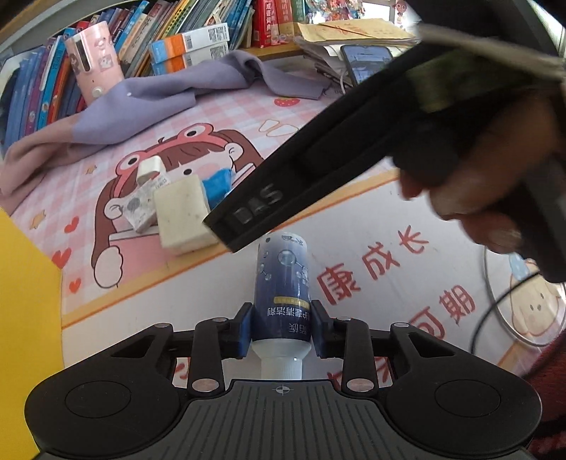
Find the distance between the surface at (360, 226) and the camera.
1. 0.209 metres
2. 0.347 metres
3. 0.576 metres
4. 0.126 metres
1
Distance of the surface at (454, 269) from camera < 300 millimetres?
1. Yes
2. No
1
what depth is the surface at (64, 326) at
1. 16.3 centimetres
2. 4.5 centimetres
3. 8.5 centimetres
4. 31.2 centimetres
1
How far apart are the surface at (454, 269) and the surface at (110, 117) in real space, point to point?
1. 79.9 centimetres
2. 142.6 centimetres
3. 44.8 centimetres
3
